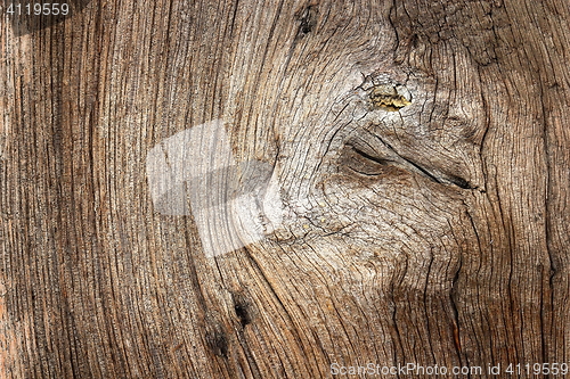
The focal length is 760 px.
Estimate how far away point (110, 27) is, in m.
0.27
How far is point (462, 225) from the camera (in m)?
0.28
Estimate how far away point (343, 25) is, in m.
0.28
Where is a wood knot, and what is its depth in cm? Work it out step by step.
Pixel: (389, 97)
Edge pixels: (368, 96), (410, 98)
Apparent size = √((410 - 368)² + (98 - 96)²) = 42 px
Actual size ≈ 1.5 cm
Distance from the camera = focal length × actual size / apparent size = 760 × 1.5 / 42 = 27.1 cm
